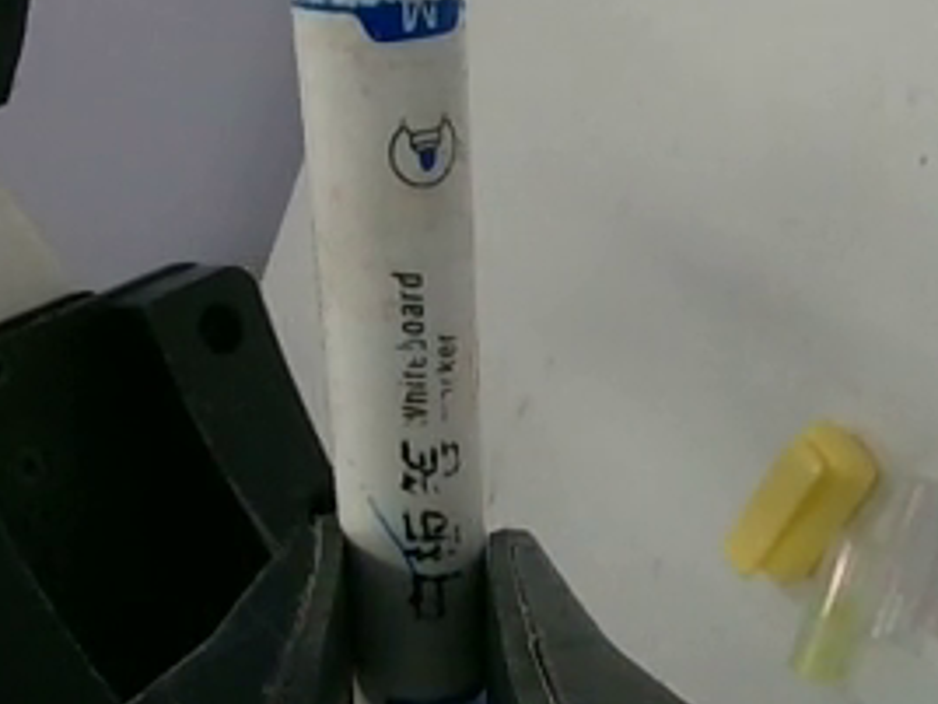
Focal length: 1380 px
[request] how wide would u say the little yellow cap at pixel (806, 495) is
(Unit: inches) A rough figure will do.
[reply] roughly 1 inch
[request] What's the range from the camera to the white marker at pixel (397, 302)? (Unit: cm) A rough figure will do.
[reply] roughly 12 centimetres
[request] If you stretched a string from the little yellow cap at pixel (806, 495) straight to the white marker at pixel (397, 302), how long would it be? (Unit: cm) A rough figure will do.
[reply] roughly 25 centimetres
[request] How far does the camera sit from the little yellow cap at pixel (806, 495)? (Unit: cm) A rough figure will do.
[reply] roughly 34 centimetres
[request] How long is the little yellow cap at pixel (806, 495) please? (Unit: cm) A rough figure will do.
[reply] roughly 4 centimetres
